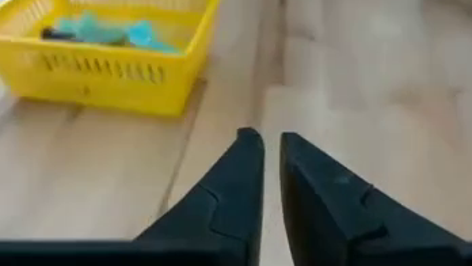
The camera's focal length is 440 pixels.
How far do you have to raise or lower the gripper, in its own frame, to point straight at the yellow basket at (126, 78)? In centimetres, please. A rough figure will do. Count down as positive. 4
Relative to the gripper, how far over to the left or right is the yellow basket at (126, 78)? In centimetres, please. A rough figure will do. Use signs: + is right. -8
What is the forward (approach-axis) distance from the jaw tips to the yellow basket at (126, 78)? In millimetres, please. 170
